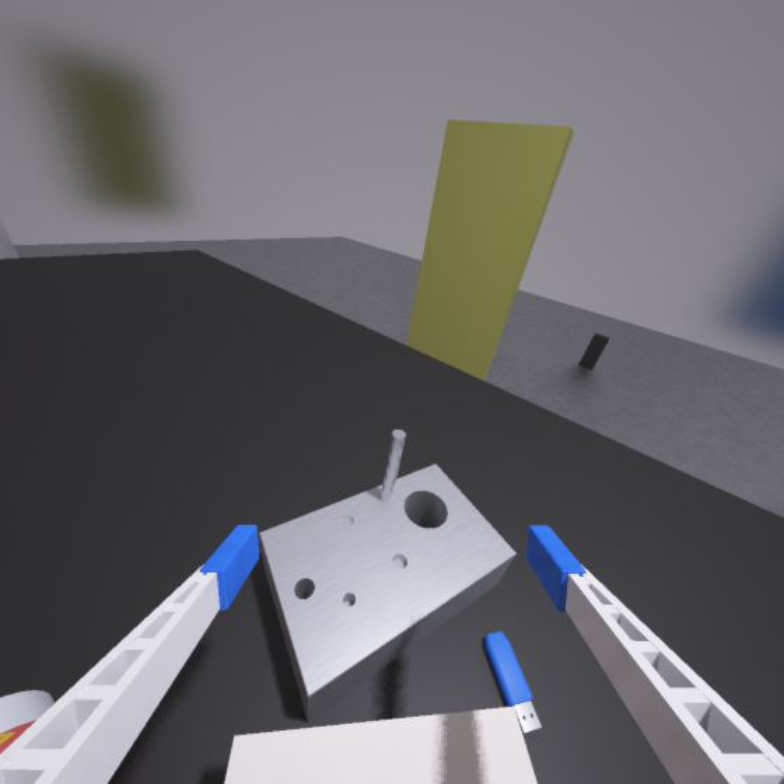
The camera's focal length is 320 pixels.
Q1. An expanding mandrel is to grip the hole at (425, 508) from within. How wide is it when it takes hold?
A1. 1.4 inches

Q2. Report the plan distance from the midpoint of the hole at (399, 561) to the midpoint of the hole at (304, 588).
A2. 2.4 inches

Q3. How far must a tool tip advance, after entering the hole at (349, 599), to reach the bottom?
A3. 0.4 inches

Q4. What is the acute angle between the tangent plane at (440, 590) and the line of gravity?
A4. 90 deg

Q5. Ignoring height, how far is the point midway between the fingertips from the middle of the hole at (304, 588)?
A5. 1.8 inches

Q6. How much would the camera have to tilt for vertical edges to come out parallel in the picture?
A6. 33 deg

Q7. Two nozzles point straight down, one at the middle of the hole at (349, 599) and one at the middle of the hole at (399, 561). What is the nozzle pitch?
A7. 1.6 inches

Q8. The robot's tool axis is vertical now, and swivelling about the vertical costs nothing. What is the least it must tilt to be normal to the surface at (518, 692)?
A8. 0 deg

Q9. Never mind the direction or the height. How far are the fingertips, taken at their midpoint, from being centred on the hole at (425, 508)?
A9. 3.8 inches

